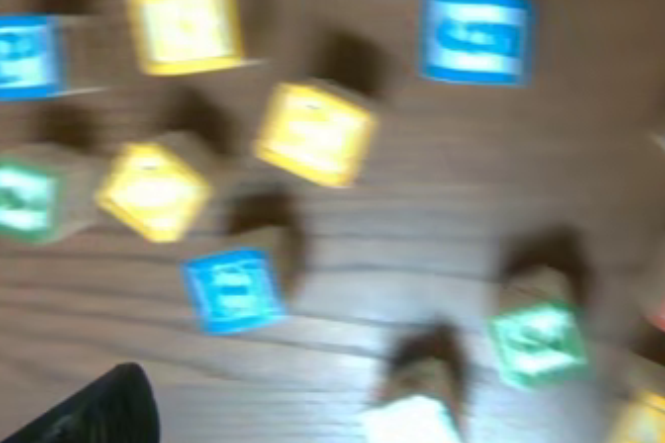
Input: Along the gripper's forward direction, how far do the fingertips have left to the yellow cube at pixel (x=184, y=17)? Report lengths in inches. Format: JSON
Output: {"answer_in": 6.3}
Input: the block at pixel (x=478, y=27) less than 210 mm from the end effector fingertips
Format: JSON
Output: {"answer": true}
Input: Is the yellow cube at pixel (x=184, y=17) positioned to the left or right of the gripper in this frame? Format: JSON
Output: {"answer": "left"}
